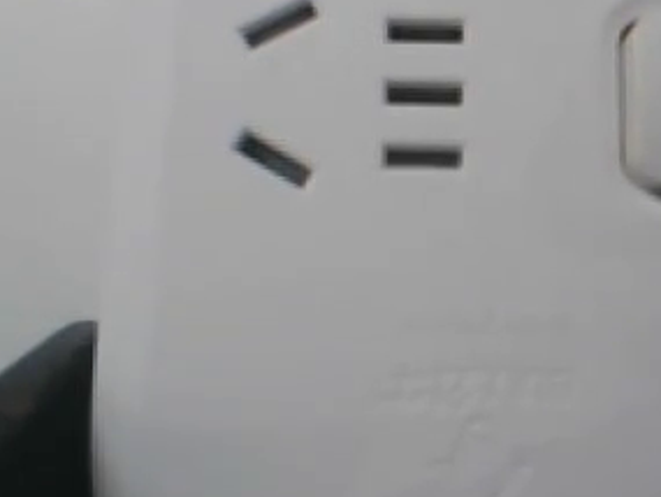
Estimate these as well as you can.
Operator: Give me the depth of point (304, 35).
Robot: 11.0 cm
Operator: Give me the depth of point (458, 472).
Robot: 10.3 cm
Operator: Give me the depth of point (168, 463).
Robot: 10.5 cm
Operator: Give me the depth of point (613, 351).
Robot: 10.4 cm
Operator: Give me the depth of point (356, 82).
Robot: 10.9 cm
Operator: Give me the depth of point (279, 29).
Robot: 11.0 cm
Operator: What is the depth value of point (404, 107)?
Robot: 10.8 cm
Operator: how far is it point (304, 35) to point (404, 107)
Robot: 1.2 cm
